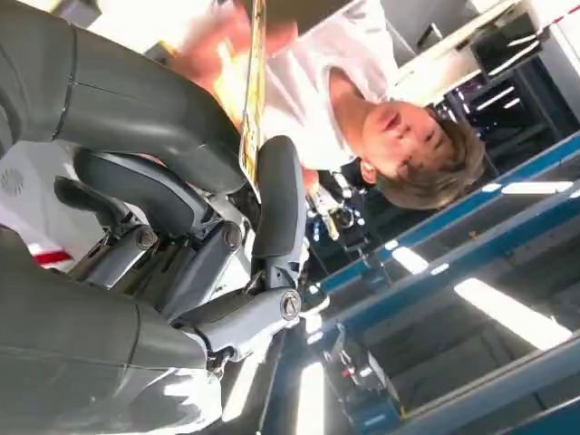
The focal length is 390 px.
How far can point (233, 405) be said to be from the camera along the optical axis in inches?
132.07

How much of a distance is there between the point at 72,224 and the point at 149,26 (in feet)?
3.25

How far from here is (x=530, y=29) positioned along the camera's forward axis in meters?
2.64

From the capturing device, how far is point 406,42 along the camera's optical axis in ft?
8.31

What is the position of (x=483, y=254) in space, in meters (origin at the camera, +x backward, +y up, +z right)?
(-3.791, -0.345, 1.806)

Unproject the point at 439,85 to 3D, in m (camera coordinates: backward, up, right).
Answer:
(-2.873, 0.942, 1.058)

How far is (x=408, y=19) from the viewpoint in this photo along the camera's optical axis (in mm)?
2431

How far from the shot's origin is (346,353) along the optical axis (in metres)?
2.27

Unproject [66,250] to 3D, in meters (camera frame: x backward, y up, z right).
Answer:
(-1.319, -0.116, -0.785)

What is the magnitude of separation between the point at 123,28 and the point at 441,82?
2.74 meters

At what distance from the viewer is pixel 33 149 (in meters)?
1.34

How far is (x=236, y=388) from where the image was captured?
3.58 m

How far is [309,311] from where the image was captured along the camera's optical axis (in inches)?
87.00

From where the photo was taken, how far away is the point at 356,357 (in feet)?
7.36
